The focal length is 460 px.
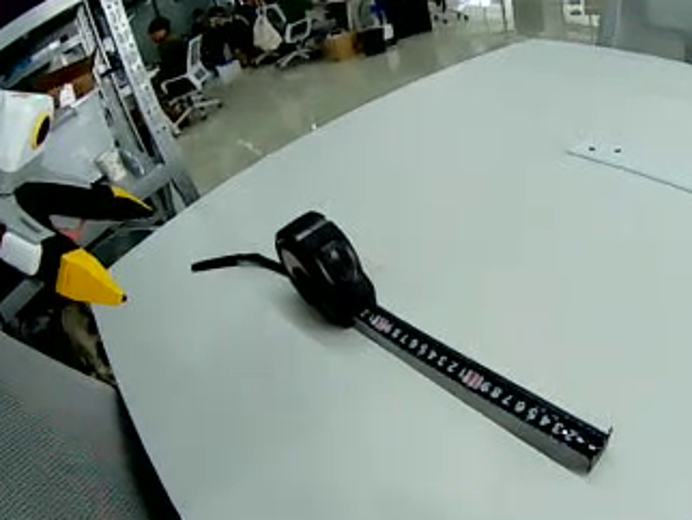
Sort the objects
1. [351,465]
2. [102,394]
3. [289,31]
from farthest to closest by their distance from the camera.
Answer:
[289,31]
[102,394]
[351,465]

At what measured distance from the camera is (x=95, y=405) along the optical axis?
1.272ft

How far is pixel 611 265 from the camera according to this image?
1.161 feet

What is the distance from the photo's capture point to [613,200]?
0.426 metres

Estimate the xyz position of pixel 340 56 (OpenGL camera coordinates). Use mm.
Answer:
(-138, 2283, -4790)

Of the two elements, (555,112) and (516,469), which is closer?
(516,469)

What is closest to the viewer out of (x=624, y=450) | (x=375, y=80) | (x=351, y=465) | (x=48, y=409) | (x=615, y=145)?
(x=624, y=450)

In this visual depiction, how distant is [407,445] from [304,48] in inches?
222.30

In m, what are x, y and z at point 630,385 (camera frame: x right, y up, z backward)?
(0.194, -0.084, -0.261)

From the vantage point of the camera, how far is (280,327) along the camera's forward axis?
1.361 ft

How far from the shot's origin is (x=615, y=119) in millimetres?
575

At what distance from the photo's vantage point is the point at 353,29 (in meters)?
4.936

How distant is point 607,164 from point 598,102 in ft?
0.765

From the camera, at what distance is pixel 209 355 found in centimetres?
41.6

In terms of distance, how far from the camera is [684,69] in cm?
72.2

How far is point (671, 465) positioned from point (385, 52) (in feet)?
16.296

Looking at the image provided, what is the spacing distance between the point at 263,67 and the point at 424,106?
551.3 cm

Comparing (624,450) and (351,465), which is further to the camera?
(351,465)

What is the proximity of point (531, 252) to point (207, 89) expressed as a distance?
6.073 m

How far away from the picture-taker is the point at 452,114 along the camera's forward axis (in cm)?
70.6

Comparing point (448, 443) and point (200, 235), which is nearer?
point (448, 443)

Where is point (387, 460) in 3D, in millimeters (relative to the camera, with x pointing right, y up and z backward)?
(25, -131, -279)

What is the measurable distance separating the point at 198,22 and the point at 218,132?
3.039 meters
